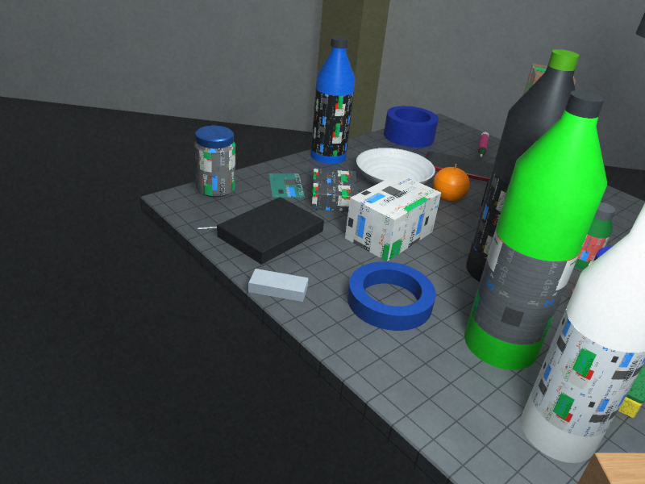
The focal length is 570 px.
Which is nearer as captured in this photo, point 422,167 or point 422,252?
point 422,252

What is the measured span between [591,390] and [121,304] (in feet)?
5.79

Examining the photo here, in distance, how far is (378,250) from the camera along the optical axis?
82.6cm

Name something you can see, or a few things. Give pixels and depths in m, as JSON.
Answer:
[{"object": "jar", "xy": [214, 160], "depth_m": 0.891}, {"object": "box", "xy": [270, 229], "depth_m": 0.828}, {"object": "marker", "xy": [483, 143], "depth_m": 1.174}]

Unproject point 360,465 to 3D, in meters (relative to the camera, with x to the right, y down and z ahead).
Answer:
(0.103, 0.603, 1.546)

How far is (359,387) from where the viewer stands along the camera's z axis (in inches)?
24.44

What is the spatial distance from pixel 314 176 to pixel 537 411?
534mm

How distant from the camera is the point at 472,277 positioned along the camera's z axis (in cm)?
80.9

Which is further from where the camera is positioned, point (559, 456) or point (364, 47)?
point (364, 47)

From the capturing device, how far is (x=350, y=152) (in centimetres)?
112.3

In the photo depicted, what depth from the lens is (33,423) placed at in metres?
1.57

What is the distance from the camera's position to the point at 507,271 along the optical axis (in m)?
0.60

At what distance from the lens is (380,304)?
2.309 feet

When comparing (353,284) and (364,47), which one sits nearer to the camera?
(353,284)

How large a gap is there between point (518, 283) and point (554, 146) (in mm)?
147

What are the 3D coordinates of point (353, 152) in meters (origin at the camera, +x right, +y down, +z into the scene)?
(0.061, -0.175, 1.124)

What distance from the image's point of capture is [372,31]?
2.52 metres

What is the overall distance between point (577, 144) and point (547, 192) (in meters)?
0.05
